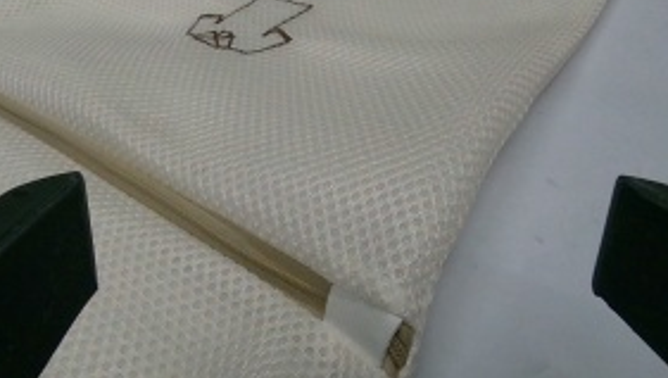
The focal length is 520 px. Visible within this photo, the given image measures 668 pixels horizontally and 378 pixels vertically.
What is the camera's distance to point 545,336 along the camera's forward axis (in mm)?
158

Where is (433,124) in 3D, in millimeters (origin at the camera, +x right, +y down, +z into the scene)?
(38, -25, 202)

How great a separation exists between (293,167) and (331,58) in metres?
0.085

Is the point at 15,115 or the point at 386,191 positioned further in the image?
the point at 15,115

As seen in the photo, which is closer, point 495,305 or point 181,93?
point 495,305

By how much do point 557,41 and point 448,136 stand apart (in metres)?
0.098

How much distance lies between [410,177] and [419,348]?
0.175 feet

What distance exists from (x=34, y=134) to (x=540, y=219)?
0.668 feet

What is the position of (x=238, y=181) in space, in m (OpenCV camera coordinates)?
(-0.033, -0.003, 0.177)

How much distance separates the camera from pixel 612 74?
0.236m

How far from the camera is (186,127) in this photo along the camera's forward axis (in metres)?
0.201

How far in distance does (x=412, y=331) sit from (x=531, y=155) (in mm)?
96

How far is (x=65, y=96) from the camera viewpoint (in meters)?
0.212

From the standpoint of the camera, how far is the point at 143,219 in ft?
0.592

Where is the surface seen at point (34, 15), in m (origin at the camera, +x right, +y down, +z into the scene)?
(-0.175, -0.101, 0.285)

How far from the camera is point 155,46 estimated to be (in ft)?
0.826

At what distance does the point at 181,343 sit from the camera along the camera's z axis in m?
0.154

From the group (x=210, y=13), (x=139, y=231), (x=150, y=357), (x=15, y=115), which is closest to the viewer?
(x=150, y=357)

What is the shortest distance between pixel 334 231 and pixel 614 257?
0.277ft

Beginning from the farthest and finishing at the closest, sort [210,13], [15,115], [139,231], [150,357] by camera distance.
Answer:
1. [210,13]
2. [15,115]
3. [139,231]
4. [150,357]

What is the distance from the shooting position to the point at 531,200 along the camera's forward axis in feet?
0.626

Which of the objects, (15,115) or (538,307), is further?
(15,115)

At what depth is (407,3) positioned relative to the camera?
10.83 inches
